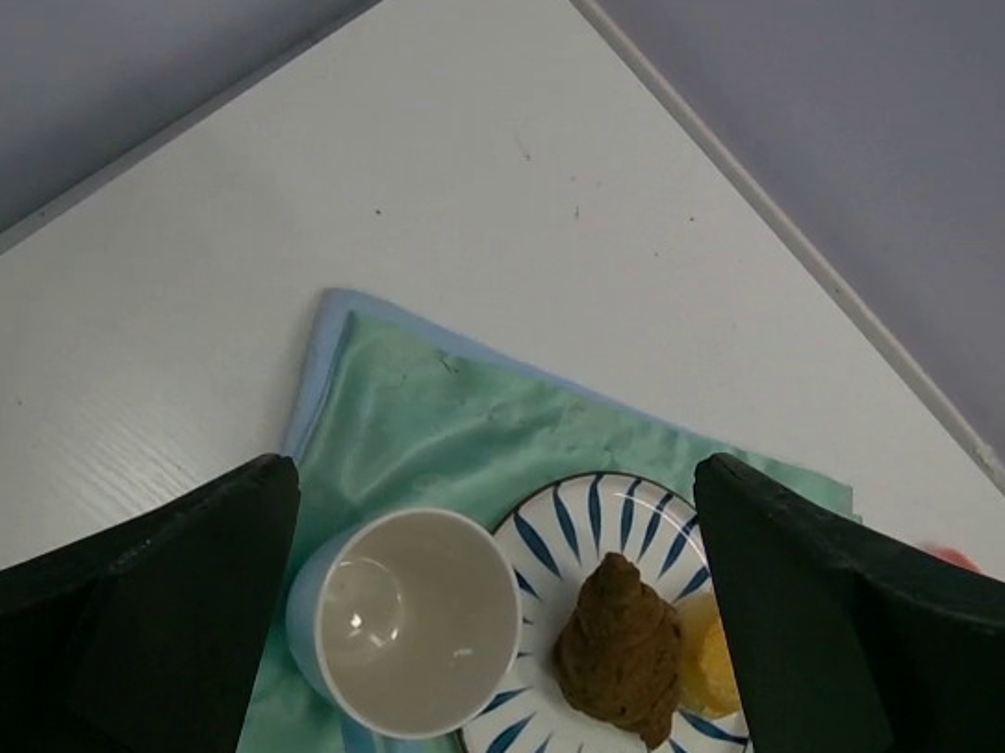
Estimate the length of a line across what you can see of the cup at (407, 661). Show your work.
Actual span: about 7.9 cm
Endpoints: (326, 697), (520, 613)
Apparent span = sqrt((520 - 326)^2 + (697 - 613)^2) = 211 px
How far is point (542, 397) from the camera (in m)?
0.425
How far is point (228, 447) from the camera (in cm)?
34.4
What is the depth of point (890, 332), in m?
0.607
